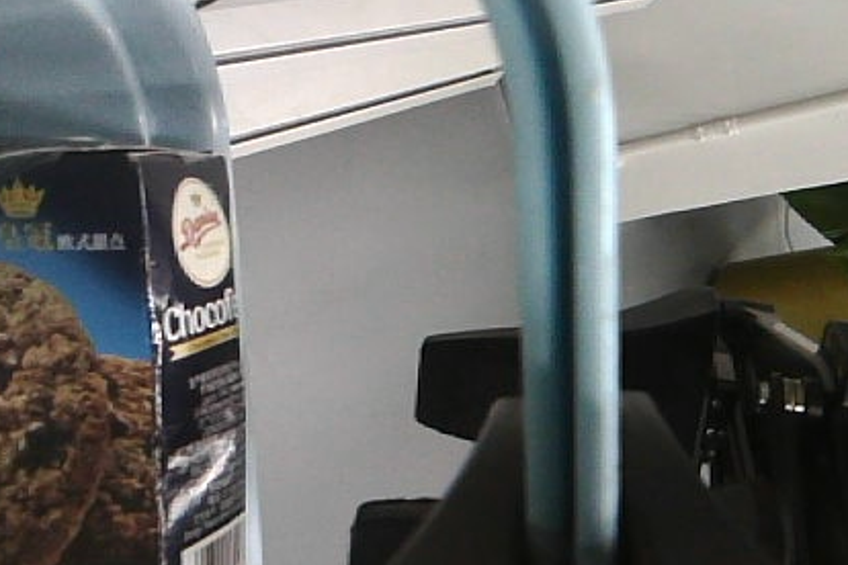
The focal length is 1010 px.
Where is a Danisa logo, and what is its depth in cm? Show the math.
Location: (201, 238)
Edge pixels: (201, 181), (201, 285)
Span in pixels = 285 - 181 = 104 px
Physical span: about 2.4 cm
Depth = focal length * physical span / span in pixels = 1010 * 2.4 / 104 = 23.3 cm
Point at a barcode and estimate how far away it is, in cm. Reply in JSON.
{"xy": [216, 559], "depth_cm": 23.7}
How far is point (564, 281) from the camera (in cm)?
9.0
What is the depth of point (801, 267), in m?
1.653
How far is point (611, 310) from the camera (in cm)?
9.2
